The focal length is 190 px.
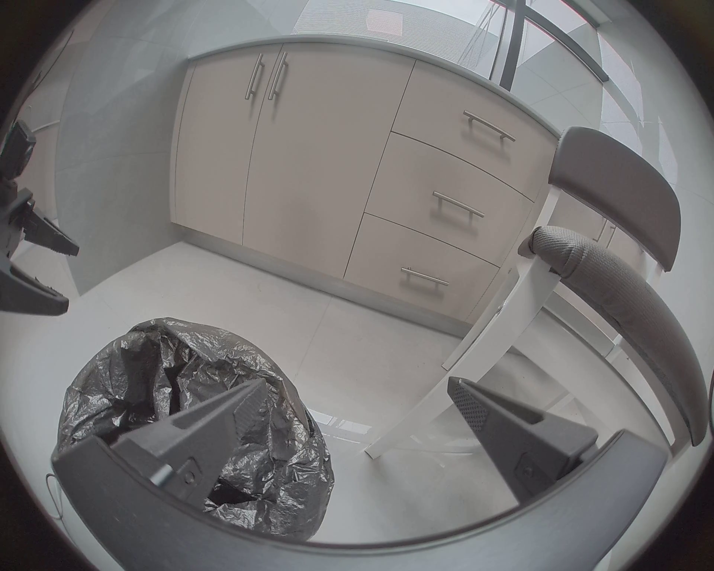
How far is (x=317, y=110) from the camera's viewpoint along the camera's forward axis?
387 millimetres

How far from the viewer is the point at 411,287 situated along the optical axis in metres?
0.593

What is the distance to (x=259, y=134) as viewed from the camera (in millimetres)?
427

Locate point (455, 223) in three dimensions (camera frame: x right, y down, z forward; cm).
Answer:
(26.8, -16.7, 47.9)

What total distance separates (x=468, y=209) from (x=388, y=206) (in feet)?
0.678

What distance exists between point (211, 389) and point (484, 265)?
657 mm

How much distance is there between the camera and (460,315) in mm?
613

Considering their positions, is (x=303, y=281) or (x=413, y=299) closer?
(x=413, y=299)

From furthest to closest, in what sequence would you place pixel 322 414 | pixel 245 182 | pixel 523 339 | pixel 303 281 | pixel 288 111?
pixel 303 281 > pixel 245 182 > pixel 288 111 > pixel 322 414 > pixel 523 339

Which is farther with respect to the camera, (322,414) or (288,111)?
(288,111)

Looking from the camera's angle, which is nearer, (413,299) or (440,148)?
(440,148)

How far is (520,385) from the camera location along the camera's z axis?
0.562m

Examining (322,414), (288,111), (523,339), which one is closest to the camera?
(523,339)

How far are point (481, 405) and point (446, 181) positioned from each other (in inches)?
20.35

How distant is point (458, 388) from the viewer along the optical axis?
7.9cm

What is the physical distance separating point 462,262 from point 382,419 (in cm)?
47.1

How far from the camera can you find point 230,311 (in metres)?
0.497

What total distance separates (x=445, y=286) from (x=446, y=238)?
0.152 metres

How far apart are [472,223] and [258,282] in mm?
713

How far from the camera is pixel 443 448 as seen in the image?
333mm

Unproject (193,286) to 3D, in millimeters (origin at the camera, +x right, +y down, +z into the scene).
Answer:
(-535, 5, 513)

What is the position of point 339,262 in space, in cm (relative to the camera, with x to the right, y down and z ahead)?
(-5.4, -6.9, 58.9)

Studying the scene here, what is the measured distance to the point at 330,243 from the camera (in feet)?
1.848
